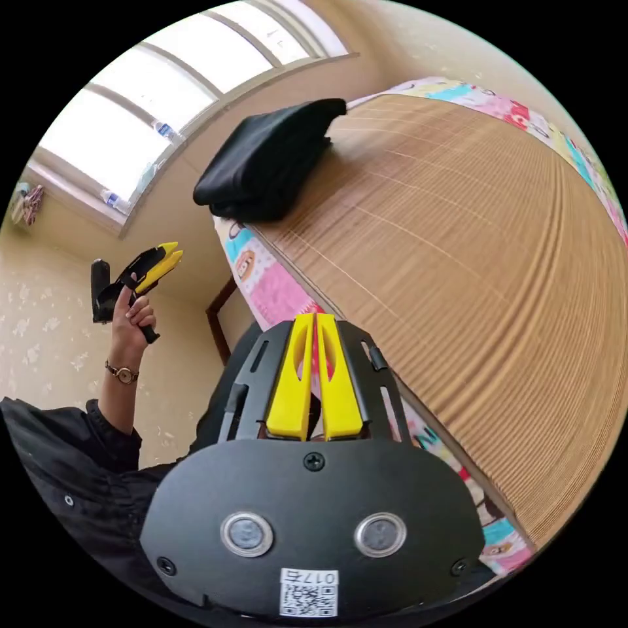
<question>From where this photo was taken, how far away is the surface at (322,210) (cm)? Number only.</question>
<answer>21</answer>
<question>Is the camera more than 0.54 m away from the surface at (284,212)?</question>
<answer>No</answer>
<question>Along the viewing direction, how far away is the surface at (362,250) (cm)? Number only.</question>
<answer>17</answer>
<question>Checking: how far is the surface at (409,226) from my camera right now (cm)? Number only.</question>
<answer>15</answer>
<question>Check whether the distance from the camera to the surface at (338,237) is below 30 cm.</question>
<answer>Yes</answer>
